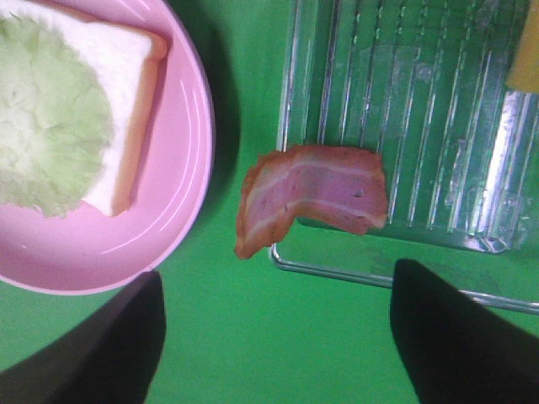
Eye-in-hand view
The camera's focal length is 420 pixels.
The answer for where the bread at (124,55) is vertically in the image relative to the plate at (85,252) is up.
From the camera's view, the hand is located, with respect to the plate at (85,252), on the right.
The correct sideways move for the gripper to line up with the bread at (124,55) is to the left.
